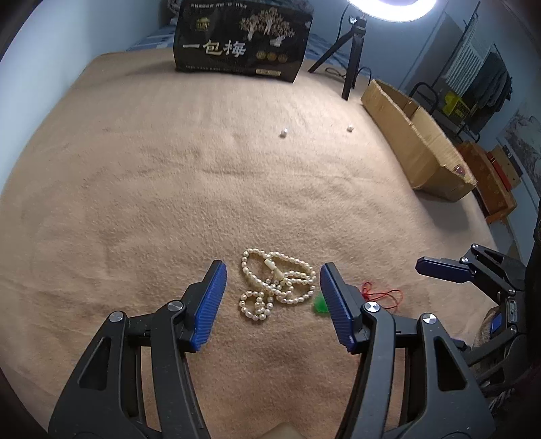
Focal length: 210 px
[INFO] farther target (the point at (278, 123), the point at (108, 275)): The point at (278, 123)
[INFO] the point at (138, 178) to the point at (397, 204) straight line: 0.288 meters
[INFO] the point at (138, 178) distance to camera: 0.160 meters
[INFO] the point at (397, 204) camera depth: 0.227 meters
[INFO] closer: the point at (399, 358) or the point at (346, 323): The point at (346, 323)
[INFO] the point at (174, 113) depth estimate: 0.217 meters
